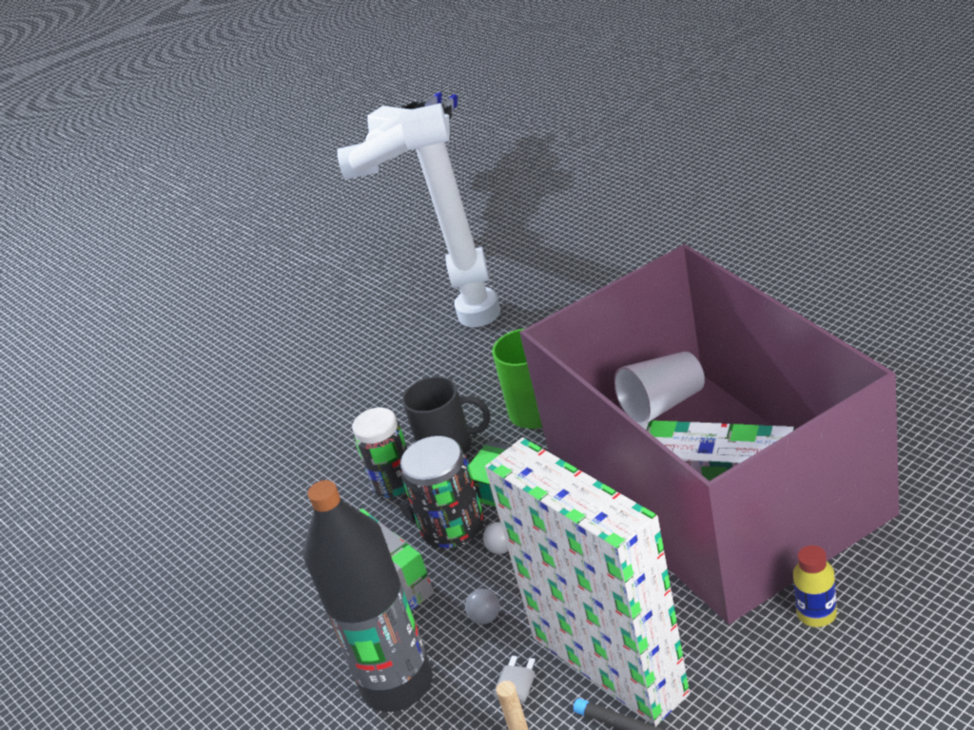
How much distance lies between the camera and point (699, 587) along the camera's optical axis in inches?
60.70

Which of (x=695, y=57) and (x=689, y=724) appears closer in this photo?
(x=689, y=724)

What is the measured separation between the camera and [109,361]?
2217mm

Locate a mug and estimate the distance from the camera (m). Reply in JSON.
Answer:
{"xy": [443, 416], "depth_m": 1.790}

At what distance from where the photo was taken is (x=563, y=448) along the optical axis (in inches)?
68.09

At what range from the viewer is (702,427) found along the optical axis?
1672 millimetres

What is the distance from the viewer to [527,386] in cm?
181.0

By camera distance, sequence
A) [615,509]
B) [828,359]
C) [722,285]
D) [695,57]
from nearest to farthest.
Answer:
[615,509]
[828,359]
[722,285]
[695,57]

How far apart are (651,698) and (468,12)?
80.06 inches

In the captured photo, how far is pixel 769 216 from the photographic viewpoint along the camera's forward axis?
7.052 feet

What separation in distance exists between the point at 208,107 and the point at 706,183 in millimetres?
1226

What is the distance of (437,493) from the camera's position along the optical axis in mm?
1641

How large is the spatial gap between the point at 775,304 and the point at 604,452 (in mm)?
274

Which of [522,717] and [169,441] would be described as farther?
[169,441]

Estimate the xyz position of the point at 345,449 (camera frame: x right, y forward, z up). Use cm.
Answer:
(-20.3, 190.8, -12.1)

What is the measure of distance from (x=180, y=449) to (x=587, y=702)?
0.818m

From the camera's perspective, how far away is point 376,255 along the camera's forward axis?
7.567ft

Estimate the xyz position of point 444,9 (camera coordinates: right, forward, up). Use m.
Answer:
(-0.099, 3.098, 0.829)
